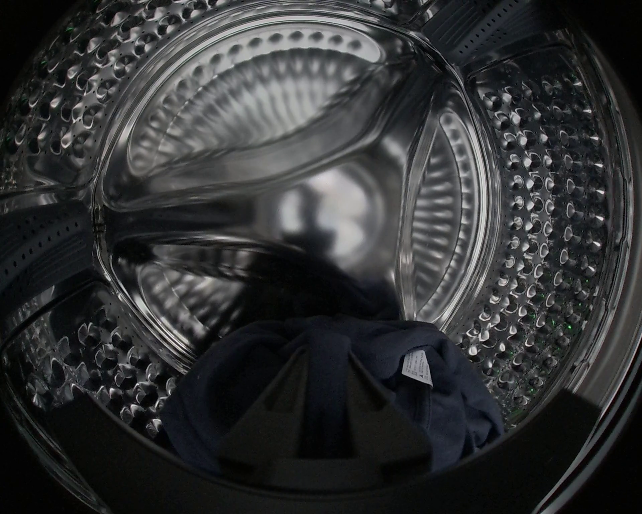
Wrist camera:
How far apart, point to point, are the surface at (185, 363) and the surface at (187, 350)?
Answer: 3.1 centimetres
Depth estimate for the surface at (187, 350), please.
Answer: 15.5 centimetres
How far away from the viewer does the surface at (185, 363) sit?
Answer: 16.0 centimetres
